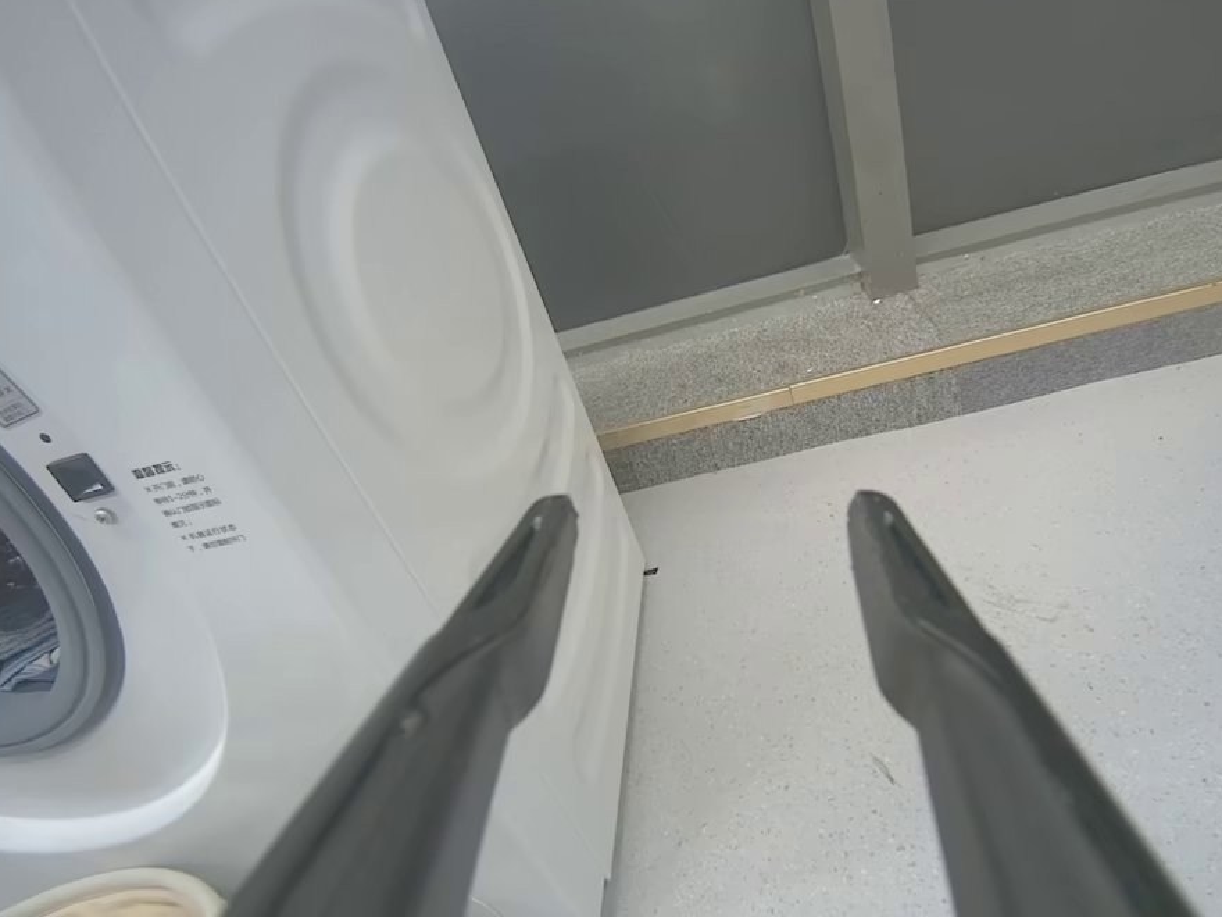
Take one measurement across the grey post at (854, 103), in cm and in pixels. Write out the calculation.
Real size ≈ 9.8 cm
Opposite edges: (828, 108), (897, 97)
Size in pixels = √((897 − 828)² + (108 − 97)²) = 70 px
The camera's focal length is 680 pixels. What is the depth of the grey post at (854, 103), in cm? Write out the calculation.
Distance = focal length × real size ÷ size in pixels = 680 × 9.8 ÷ 70 = 95.2 cm
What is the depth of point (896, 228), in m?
1.06
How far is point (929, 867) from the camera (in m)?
0.49
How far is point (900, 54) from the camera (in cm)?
103.4
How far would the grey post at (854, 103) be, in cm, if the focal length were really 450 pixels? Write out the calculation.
Distance = focal length × real size ÷ size in pixels = 450 × 9.8 ÷ 70 = 63.0 cm
